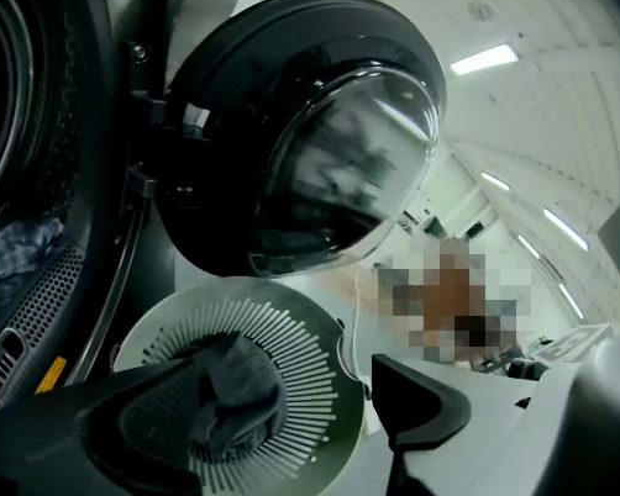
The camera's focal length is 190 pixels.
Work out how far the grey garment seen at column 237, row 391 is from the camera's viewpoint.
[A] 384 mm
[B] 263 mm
[B]
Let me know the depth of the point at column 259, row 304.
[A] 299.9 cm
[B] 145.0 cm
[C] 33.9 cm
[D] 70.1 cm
[C]
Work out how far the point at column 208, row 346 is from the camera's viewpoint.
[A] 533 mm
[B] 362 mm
[B]
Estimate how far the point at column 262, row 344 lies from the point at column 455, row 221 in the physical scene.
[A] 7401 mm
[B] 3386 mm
[A]
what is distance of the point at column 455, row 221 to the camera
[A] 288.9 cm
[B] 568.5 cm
[B]
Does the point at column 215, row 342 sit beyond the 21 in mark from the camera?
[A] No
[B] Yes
[A]
